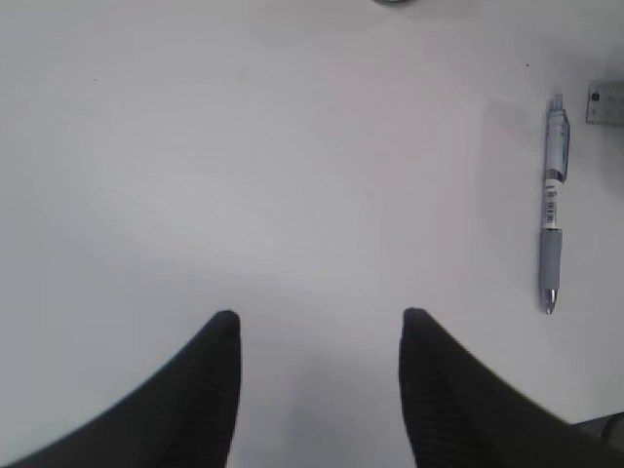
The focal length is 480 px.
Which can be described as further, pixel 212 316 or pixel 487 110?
pixel 487 110

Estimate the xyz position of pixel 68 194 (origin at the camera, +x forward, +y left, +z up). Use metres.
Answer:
(0.293, 0.147, 0.014)

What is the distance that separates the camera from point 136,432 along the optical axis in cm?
6.9

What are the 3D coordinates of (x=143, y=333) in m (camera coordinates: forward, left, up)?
(0.288, 0.100, -0.069)

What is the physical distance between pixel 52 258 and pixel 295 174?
15.5 cm

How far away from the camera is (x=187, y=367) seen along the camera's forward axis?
0.293 feet

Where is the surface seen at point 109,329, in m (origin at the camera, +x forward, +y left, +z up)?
(0.286, 0.120, -0.066)

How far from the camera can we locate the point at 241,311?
295 millimetres

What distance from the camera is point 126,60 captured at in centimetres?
30.6

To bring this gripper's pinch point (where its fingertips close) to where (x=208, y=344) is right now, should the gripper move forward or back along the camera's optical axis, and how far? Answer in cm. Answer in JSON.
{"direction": "back", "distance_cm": 2.3}

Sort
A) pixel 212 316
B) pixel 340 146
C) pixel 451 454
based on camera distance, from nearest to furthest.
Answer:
pixel 451 454 → pixel 212 316 → pixel 340 146

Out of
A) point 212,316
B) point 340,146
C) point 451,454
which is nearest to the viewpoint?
point 451,454

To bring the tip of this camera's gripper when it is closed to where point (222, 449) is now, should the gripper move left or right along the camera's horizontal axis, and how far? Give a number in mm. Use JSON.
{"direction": "left", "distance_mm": 21}

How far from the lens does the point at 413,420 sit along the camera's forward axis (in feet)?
0.35

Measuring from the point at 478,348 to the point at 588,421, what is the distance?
87mm

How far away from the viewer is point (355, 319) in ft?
0.99

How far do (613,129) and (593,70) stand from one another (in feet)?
0.14

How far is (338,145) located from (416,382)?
0.23 meters

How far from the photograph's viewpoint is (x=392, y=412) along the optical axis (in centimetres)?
29.7

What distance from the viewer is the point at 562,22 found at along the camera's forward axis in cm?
34.2

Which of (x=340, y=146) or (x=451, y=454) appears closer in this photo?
(x=451, y=454)

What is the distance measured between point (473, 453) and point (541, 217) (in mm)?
284

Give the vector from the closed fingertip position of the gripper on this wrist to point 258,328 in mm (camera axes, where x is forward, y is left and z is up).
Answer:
(174, 35, -36)

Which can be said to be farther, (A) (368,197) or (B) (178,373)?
(A) (368,197)

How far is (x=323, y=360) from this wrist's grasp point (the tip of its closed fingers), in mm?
185

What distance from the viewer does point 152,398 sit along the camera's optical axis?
7.9 cm

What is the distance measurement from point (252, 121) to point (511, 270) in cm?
19.5
